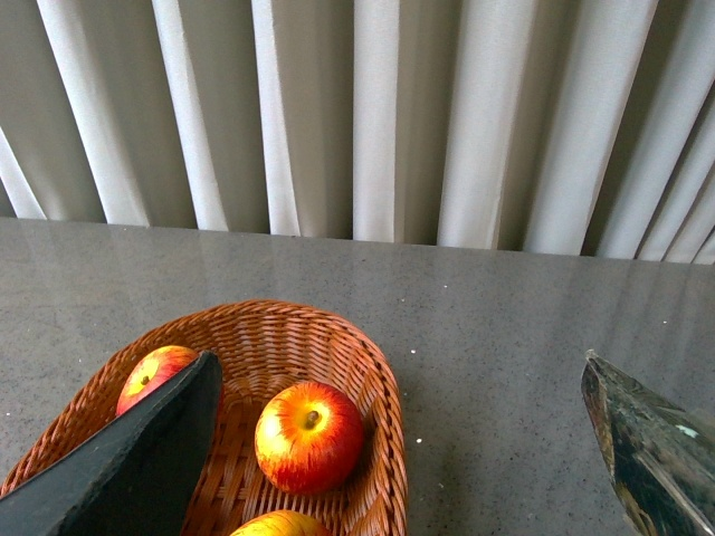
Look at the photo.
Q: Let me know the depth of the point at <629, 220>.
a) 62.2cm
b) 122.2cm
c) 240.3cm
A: a
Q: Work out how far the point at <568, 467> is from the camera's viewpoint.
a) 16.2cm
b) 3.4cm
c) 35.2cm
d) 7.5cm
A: c
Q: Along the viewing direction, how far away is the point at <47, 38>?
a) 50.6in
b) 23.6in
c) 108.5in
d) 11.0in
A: b
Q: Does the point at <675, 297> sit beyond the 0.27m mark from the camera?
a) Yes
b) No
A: a
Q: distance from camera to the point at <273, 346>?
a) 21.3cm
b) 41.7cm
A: b
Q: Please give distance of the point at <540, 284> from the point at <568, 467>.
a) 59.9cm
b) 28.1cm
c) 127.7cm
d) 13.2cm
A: b
